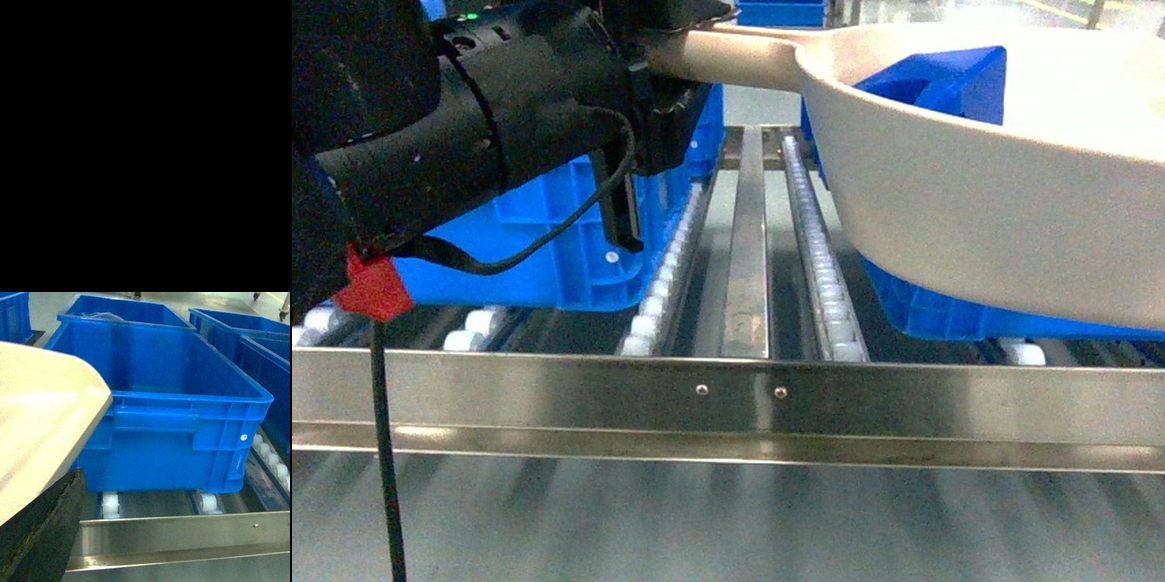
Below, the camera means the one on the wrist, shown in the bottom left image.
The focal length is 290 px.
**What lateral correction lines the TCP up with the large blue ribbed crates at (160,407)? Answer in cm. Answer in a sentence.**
The lateral shift required before the jaws line up with the large blue ribbed crates at (160,407) is 2.6 centimetres left.

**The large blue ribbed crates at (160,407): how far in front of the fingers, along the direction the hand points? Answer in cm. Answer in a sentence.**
The approach depth from the fingertips to the large blue ribbed crates at (160,407) is about 23.1 centimetres.

